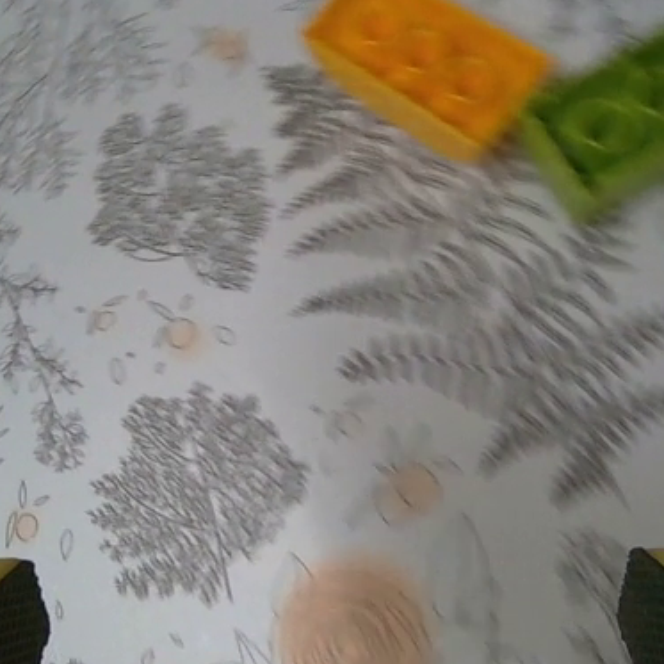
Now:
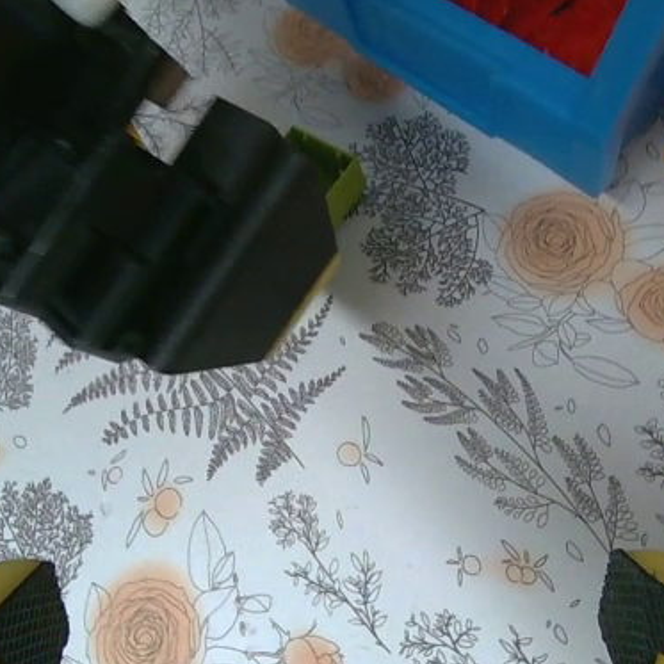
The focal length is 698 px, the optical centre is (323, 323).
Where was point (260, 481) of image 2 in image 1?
[557, 503]
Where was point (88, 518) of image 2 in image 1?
[300, 468]
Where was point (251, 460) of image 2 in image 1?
[550, 469]
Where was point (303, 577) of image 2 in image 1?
[589, 649]
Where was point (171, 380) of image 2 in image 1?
[453, 321]
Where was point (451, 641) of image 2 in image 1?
out of view
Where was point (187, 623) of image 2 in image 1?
[414, 654]
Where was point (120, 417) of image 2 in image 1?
[370, 348]
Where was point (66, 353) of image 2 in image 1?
[309, 236]
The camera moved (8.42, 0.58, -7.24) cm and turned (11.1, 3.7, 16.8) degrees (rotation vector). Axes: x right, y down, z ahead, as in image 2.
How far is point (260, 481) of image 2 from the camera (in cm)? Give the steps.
Same point in image 1: (557, 503)
Lens distortion: small
Corrected for the turn = (557, 503) rotated by (-11.1, -3.7, -16.8) degrees = (584, 574)
Shift in x = 584 − 260 = 324 px
Pixels from centre = 584 − 323 = 261 px
Depth = (focal length × move right − pixels from centre × move ahead) ÷ shift = (698 × 8.42 − 261 × (-7.24)) ÷ 324 = (5877.16 − (-1889.64)) ÷ 324 = 7766.8 ÷ 324 = 24.0 cm
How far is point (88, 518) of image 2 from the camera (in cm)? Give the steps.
Same point in image 1: (300, 468)
Lens distortion: small
Corrected for the turn = (300, 468) rotated by (-11.1, -3.7, -16.8) degrees = (319, 623)
Shift in x = 319 − 88 = 231 px
Pixels from centre = 319 − 323 = -4 px
Depth = (focal length × move right − pixels from centre × move ahead) ÷ shift = (698 × 8.42 − (-4) × (-7.24)) ÷ 231 = (5877.16 − 28.96) ÷ 231 = 5848.2 ÷ 231 = 25.3 cm
